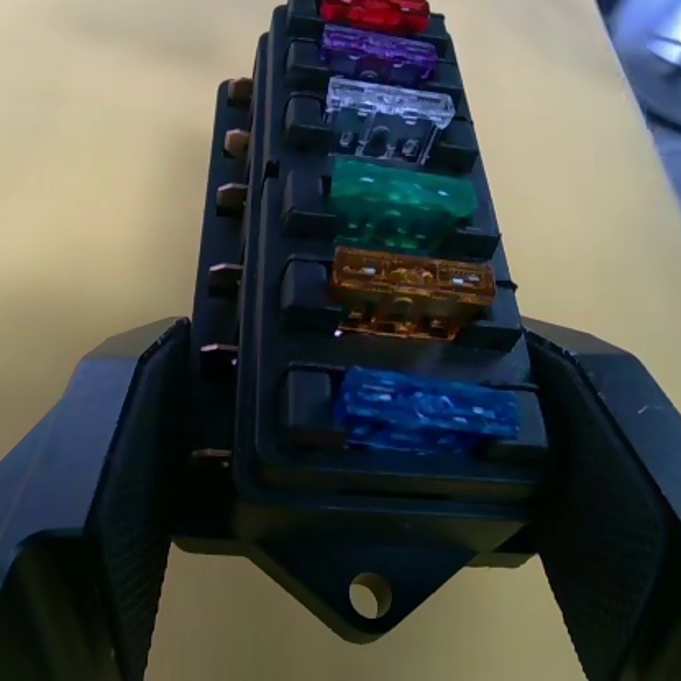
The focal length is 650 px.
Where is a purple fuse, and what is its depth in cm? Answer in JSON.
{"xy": [353, 53], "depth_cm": 11.0}
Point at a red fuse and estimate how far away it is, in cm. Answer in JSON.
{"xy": [347, 7], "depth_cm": 12.2}
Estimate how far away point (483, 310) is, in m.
0.082
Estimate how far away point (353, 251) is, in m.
0.081
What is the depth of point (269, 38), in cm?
12.2
